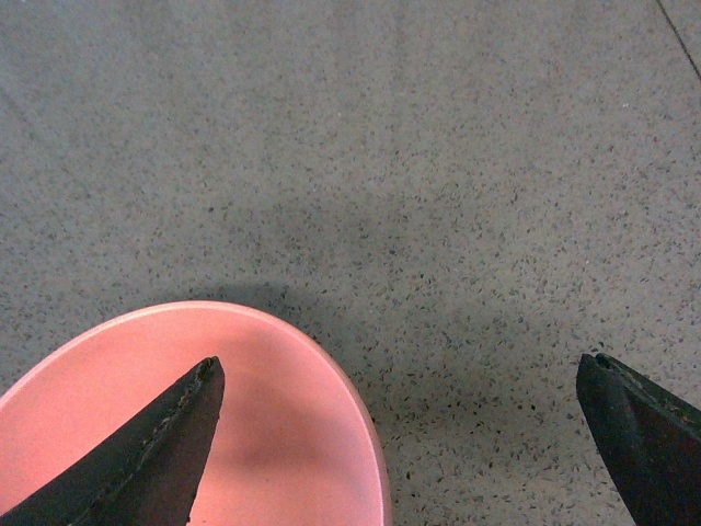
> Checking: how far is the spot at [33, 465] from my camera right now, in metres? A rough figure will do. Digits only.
0.14
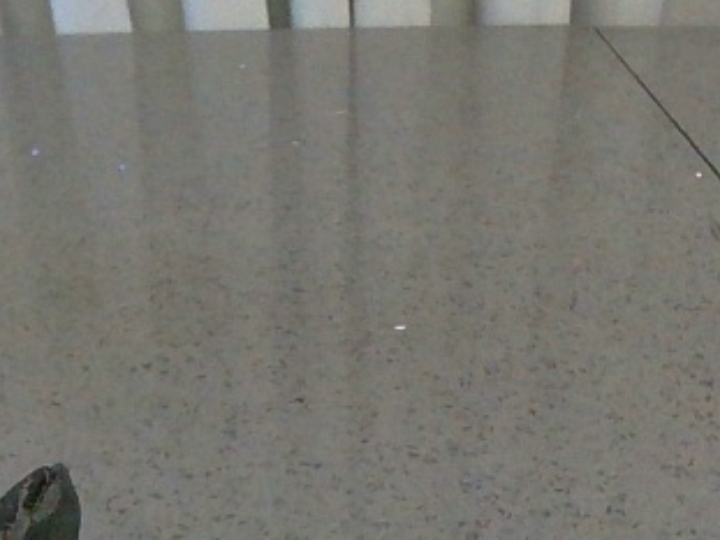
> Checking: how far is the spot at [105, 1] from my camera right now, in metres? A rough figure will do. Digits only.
0.71
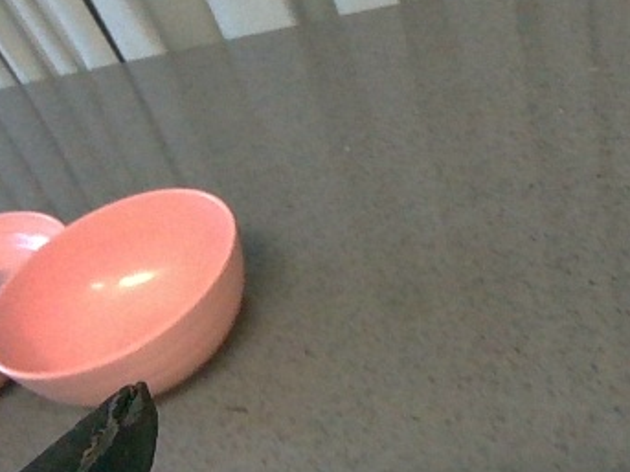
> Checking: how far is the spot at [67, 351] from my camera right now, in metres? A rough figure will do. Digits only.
0.39
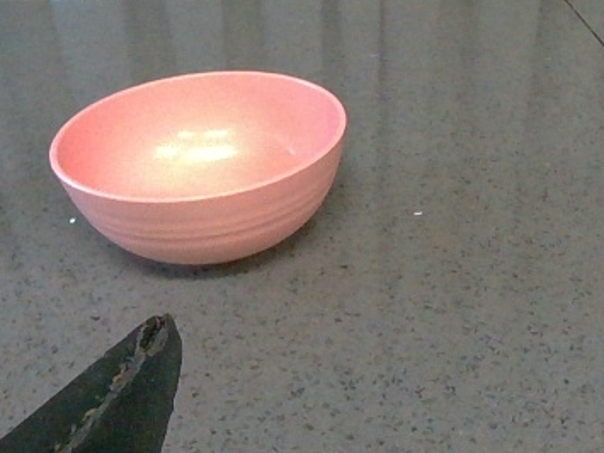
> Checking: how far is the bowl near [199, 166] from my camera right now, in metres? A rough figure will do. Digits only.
0.38
